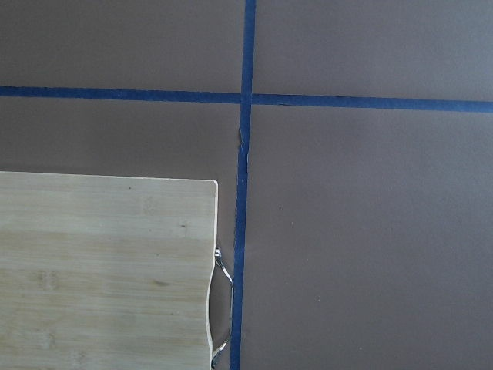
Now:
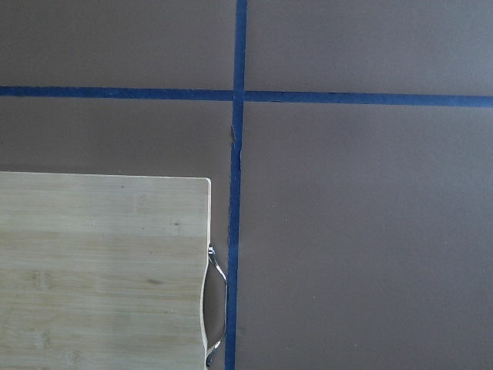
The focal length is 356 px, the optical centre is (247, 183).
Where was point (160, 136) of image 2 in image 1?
[167, 137]
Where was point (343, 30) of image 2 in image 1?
[352, 34]
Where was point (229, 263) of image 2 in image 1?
[235, 265]
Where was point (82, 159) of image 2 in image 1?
[89, 160]
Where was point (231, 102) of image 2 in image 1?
[239, 105]
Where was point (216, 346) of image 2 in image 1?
[222, 348]
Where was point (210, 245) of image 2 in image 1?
[217, 247]
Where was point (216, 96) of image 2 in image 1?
[223, 99]
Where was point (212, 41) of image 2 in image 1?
[220, 43]
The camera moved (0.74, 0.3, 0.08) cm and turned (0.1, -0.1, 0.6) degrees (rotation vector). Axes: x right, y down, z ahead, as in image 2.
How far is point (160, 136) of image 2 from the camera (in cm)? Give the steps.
Match in image 1: (167, 137)
Lens distortion: small
With the camera's turn undone = (167, 137) rotated by (-0.1, 0.1, -0.6) degrees = (167, 138)
Parallax in x = 167 - 160 = 7 px, too small to triangulate
Depth by eye ≈ 34.7 cm
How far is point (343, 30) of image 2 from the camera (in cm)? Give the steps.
Match in image 1: (352, 34)
Lens distortion: small
With the camera's turn undone = (352, 34) rotated by (-0.1, 0.1, -0.6) degrees = (351, 34)
Parallax in x = 351 - 343 = 8 px, too small to triangulate
Depth by eye ≈ 34.0 cm
